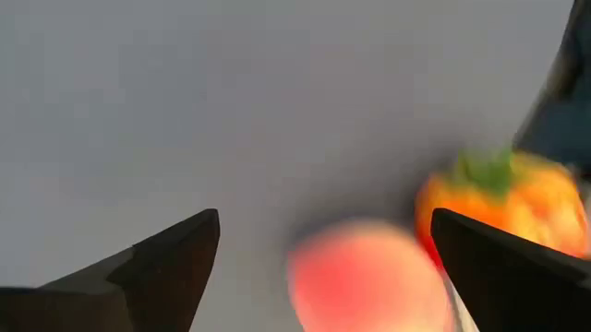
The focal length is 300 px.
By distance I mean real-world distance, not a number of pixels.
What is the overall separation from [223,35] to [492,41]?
136mm

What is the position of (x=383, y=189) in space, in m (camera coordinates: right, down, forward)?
(0.047, 0.011, 0.165)

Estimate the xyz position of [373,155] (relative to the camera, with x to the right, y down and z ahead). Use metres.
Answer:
(0.039, -0.007, 0.156)

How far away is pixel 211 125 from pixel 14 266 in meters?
0.10

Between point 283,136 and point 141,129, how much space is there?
0.196 ft

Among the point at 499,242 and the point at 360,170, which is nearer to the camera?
the point at 499,242

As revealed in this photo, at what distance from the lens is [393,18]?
0.14 m

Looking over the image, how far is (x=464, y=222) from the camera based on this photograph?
0.287ft

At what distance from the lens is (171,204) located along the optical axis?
0.13 m

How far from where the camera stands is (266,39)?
0.404 ft

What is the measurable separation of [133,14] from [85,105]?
3.9 cm

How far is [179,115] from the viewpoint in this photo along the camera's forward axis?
123 mm

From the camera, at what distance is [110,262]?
0.218 feet

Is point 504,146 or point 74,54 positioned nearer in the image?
point 74,54

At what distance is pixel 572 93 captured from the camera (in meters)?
0.19

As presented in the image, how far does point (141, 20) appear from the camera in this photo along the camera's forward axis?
0.11 meters

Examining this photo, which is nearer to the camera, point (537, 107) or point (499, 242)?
point (499, 242)
